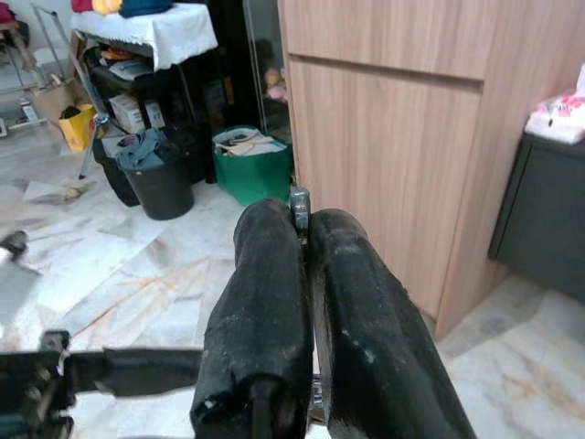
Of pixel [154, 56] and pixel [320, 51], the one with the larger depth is pixel [154, 56].
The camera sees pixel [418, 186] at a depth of 857 millimeters.
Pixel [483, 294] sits 1017 millimeters from the camera.
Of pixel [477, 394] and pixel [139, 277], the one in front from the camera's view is pixel [477, 394].
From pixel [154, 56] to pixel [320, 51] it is 769 millimeters.
